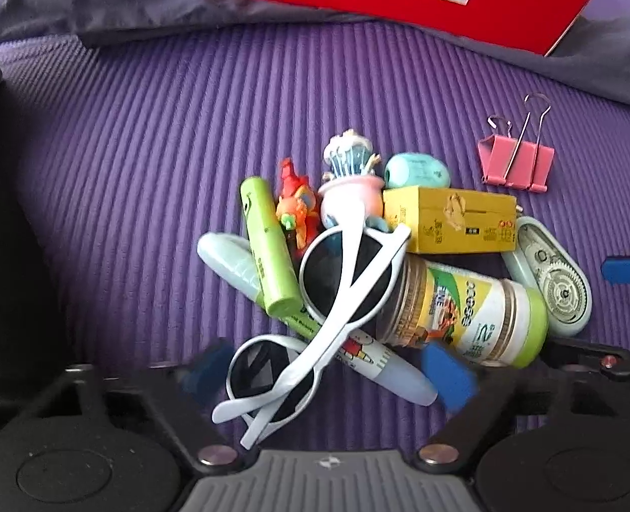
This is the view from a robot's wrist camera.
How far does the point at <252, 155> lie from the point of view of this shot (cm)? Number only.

22.8

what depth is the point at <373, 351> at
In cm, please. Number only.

17.5

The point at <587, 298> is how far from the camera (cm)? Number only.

19.3

